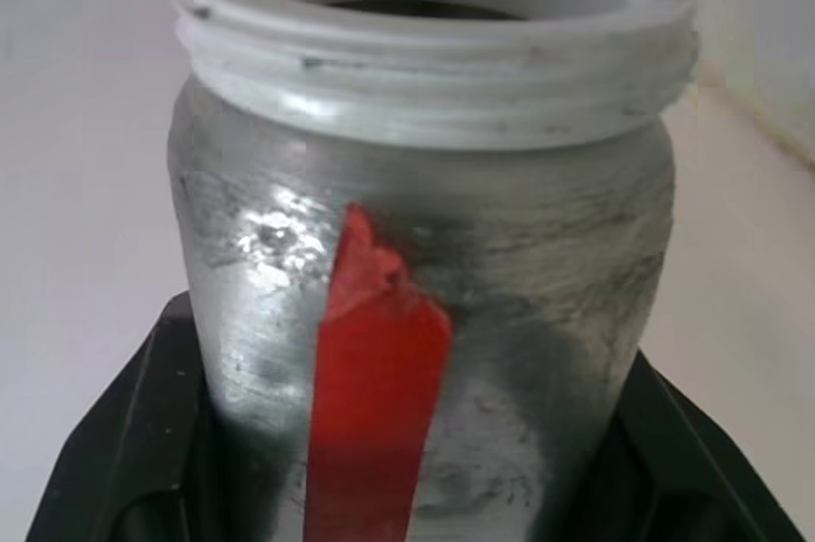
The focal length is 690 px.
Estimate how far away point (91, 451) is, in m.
0.06
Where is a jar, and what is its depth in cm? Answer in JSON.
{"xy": [429, 275], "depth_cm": 5.4}
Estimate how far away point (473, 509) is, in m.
0.06
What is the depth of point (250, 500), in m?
0.07
